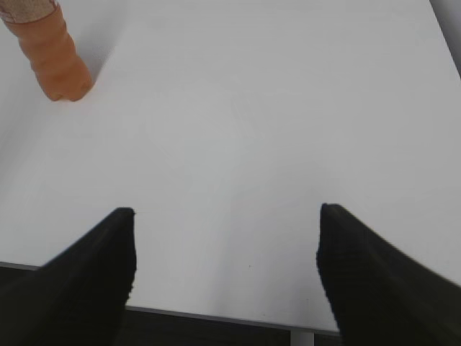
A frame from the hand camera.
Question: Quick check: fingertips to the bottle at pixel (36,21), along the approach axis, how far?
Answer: 12.1 inches

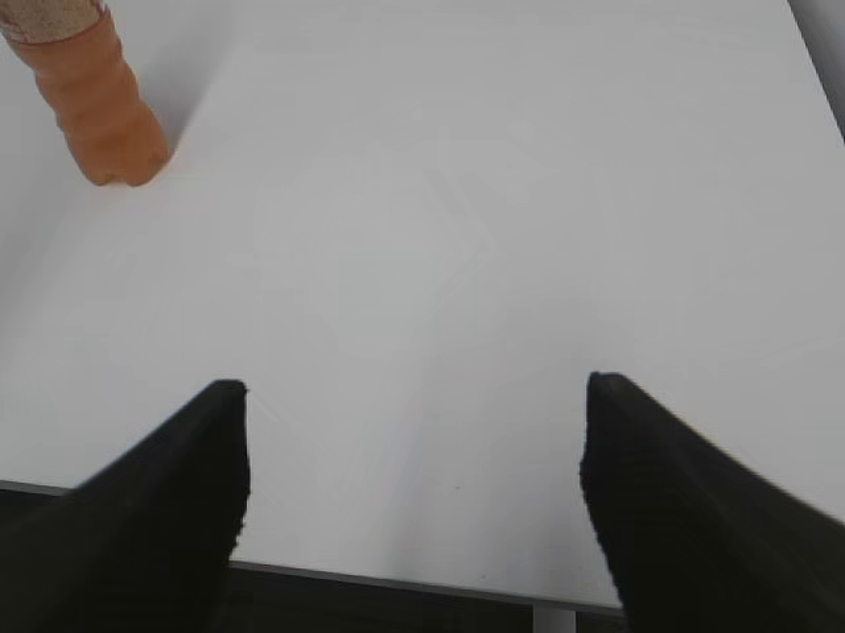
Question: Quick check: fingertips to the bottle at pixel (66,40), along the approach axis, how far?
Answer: 12.1 inches

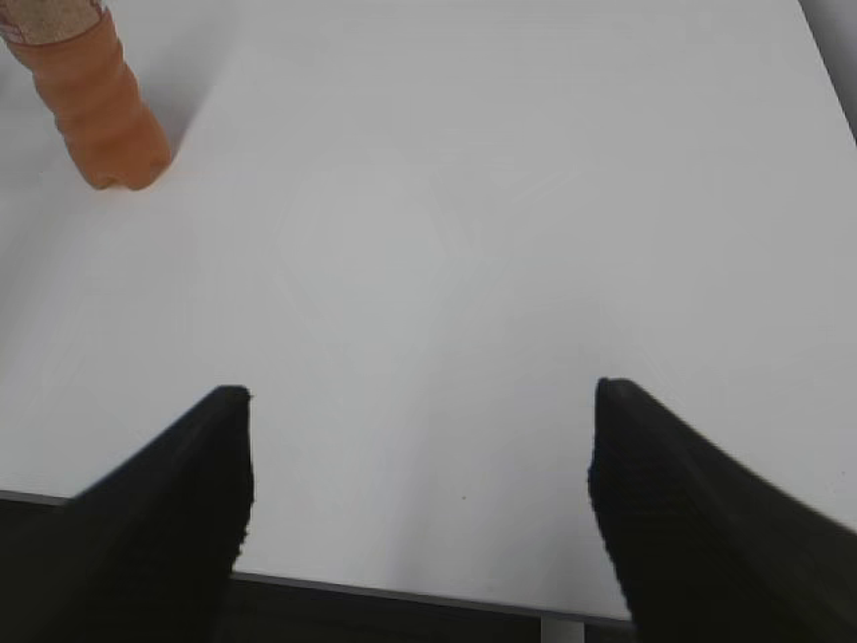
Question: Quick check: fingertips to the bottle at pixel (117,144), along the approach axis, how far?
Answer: 13.4 inches

